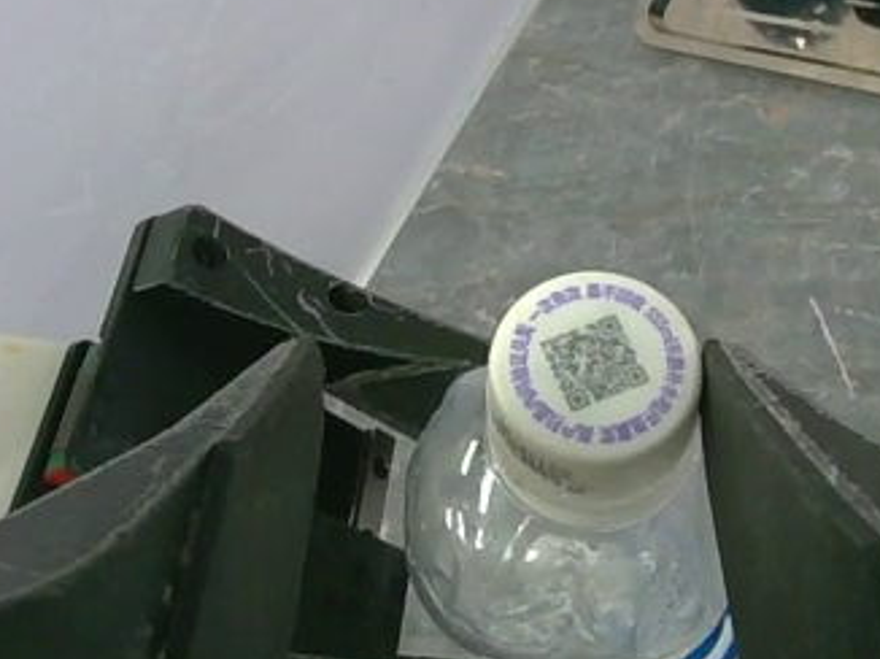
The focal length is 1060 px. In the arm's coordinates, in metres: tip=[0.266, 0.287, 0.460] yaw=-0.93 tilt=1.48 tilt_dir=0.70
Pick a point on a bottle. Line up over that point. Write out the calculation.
Bottle: at (557, 501)
Spot straight below the gripper: (510, 365)
Offset right in the image ≈ -0.004 m
Offset up in the image ≈ -0.015 m
Image right, in the arm's axes = (cos(yaw), sin(yaw)) = (cos(-0.93), sin(-0.93)) = (0.598, -0.802)
Image up, in the arm's axes = (-sin(yaw), cos(yaw)) = (0.802, 0.598)
Move = offset right × image right + offset up × image up = -0.004 × (0.598, -0.802) + (-0.015) × (0.802, 0.598) = (-0.014, -0.006) m
Goal = tip + move = (0.266, 0.287) + (-0.014, -0.006) = (0.252, 0.281) m
Length of the move = √((-0.014)² + (-0.006)²) = 0.015 m
Lined up before the move (within 0.02 m)? 0.015 < 0.02, so yes
